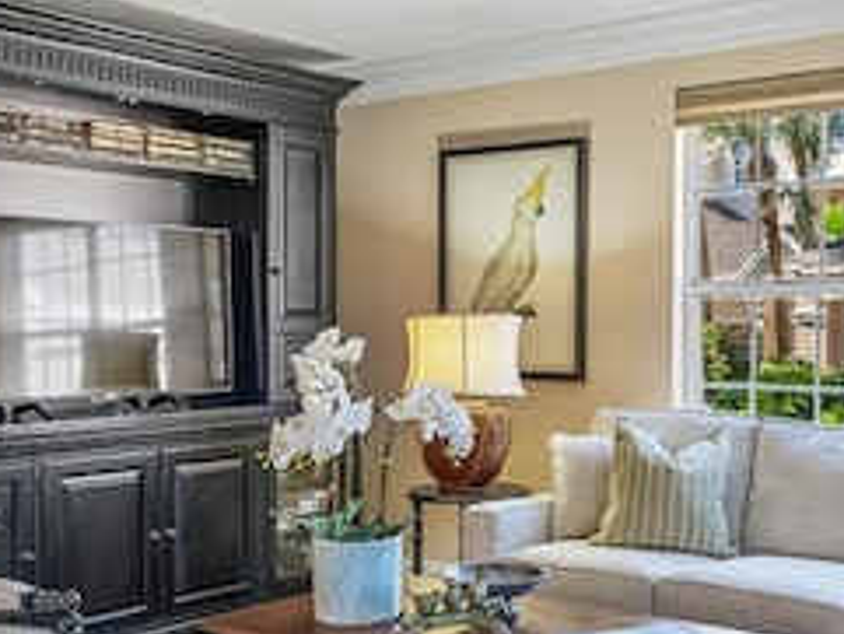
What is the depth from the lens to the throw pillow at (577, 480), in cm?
420.3
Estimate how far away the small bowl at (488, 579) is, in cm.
298.2
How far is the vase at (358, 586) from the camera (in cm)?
288.5
